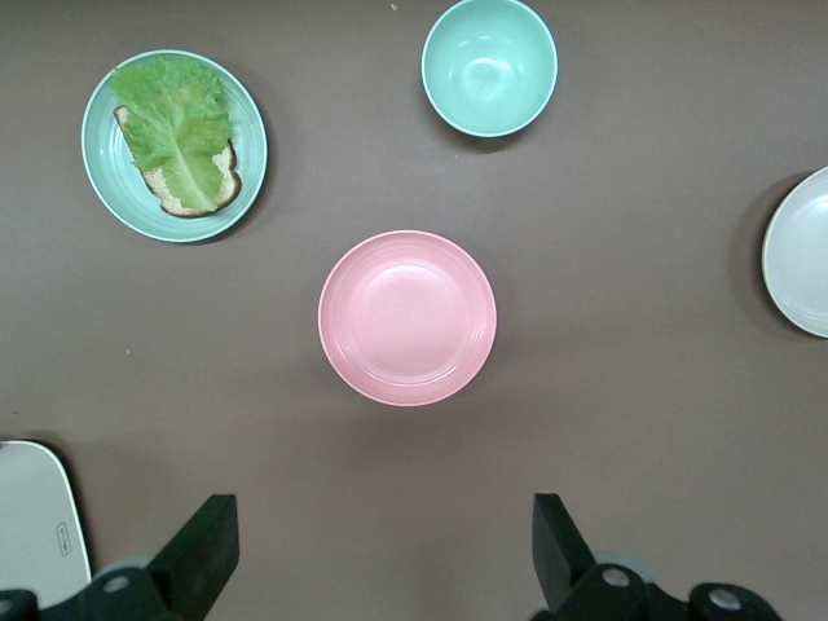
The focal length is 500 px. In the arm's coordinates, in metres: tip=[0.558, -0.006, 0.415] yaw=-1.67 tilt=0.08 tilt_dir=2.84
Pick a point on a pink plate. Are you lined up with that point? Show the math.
Pink plate: pixel (406, 304)
Spot straight below the gripper: (414, 310)
Error right in the picture: about -0.009 m
Error up in the picture: about 0.007 m
Picture right, in the arm's axes = (cos(yaw), sin(yaw)) = (cos(-1.67), sin(-1.67)) = (-0.099, -0.995)
Picture up, in the arm's axes = (-sin(yaw), cos(yaw)) = (0.995, -0.099)
Move = error right * picture right + error up * picture up = -0.009 * (-0.099, -0.995) + 0.007 * (0.995, -0.099) = (0.008, 0.008) m
New position = tip + move = (0.558, -0.006) + (0.008, 0.008) = (0.566, 0.002) m
Distance to move = sqrt(0.008^2 + 0.008^2) = 0.011 m
Lined up (within 0.02 m)? 0.011 < 0.02, so yes
